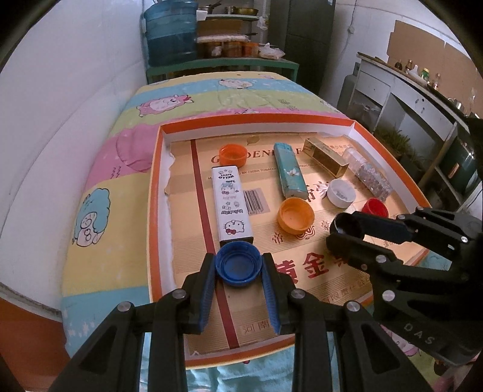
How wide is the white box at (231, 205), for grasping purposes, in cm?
The breadth of the white box at (231, 205) is about 2.4 cm.

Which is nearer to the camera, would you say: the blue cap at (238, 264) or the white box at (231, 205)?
Between the blue cap at (238, 264) and the white box at (231, 205), the one closer to the camera is the blue cap.

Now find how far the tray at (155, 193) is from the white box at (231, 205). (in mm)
Measured point to point, the white box at (231, 205) and the tray at (155, 193) are 61 mm apart.

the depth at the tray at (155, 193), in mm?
Seen from the camera, the tray at (155, 193) lies at a depth of 134 mm.

